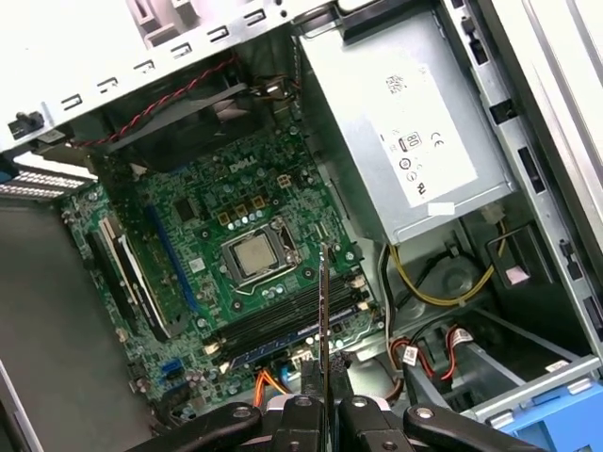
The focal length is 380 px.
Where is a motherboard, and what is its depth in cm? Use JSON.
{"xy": [200, 251], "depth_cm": 36.0}
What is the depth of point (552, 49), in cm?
19.6
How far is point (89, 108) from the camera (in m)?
0.20
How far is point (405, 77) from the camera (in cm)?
21.5
